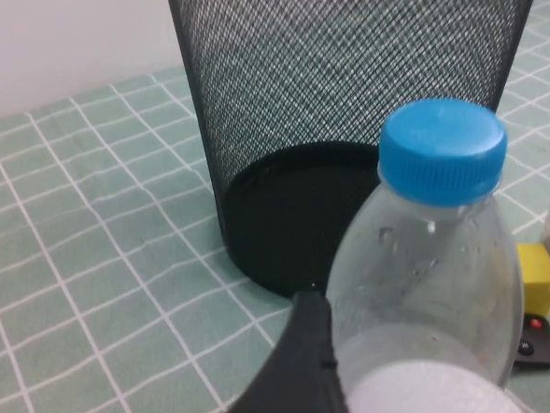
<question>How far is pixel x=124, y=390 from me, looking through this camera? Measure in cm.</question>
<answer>34.5</answer>
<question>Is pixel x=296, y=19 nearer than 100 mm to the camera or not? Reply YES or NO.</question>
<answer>NO</answer>
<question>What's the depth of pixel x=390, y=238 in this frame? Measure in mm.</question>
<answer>157</answer>
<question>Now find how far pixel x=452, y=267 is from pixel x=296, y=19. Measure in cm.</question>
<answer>16.2</answer>
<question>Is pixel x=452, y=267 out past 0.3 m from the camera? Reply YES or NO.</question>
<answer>NO</answer>
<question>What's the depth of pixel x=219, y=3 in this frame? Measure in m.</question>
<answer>0.281</answer>
